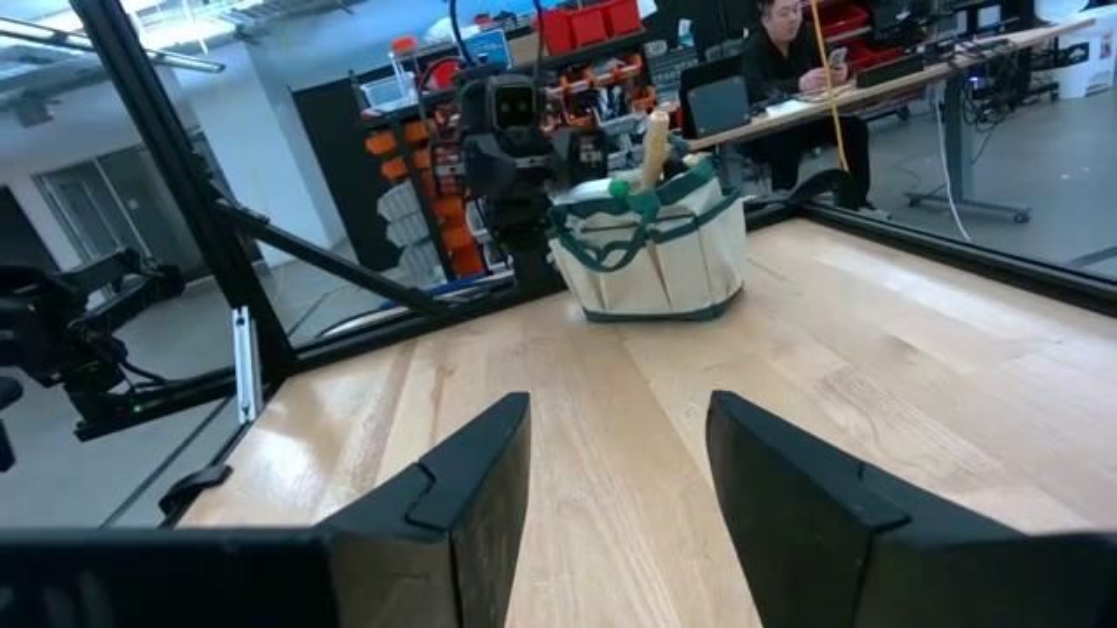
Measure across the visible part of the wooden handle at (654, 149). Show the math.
Real size ≈ 7.2 cm
Endpoints: (651, 188), (659, 110)
Apparent size = √((659 - 651)² + (188 - 110)²) = 78 px
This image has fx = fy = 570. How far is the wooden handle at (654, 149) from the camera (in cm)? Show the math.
Depth = focal length · real size / apparent size = 570 · 7.2 / 78 = 52.6 cm
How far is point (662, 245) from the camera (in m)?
0.52
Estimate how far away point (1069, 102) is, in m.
4.05
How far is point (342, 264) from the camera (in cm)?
71.8
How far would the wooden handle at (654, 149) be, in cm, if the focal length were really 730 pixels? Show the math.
Depth = focal length · real size / apparent size = 730 · 7.2 / 78 = 67.4 cm
